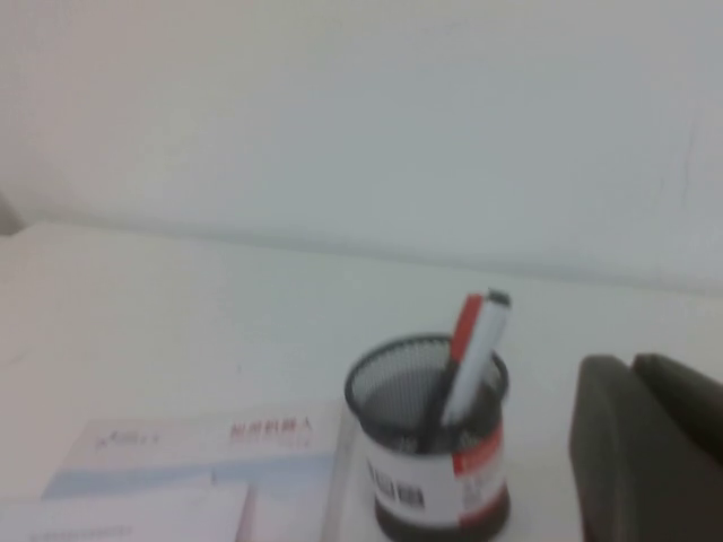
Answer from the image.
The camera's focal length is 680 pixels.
<question>What's the z-distance of the pen holder near 429,462 from the camera?
a. 50.3 centimetres b. 99.3 centimetres c. 35.8 centimetres d. 70.7 centimetres</question>
<answer>c</answer>
<question>How much farther from the camera is pixel 501,235 than pixel 399,503?
a. 7.1 centimetres b. 3.6 centimetres c. 28.2 centimetres d. 14.1 centimetres</question>
<answer>c</answer>
<question>Of pixel 50,103 and pixel 120,375, which is a longer way from the camera?
a. pixel 50,103 b. pixel 120,375</question>
<answer>a</answer>
<question>How far does pixel 254,446 lie from the point of view of this shot?
a. 78.5 centimetres b. 49.5 centimetres</question>
<answer>b</answer>
<question>Estimate the distance between the camera and pixel 506,73.
a. 16.8 centimetres b. 57.5 centimetres c. 106.5 centimetres d. 31.1 centimetres</question>
<answer>b</answer>
<question>How much is the distance from pixel 69,114 to the pen holder near 429,462?
a. 31.5 centimetres b. 67.7 centimetres</question>
<answer>b</answer>
<question>i need the depth for pixel 69,114
a. 83.2 centimetres b. 42.5 centimetres</question>
<answer>a</answer>
<question>Next, the distance between pixel 399,503 and pixel 506,73.
a. 36.9 centimetres b. 20.3 centimetres c. 11.2 centimetres</question>
<answer>a</answer>
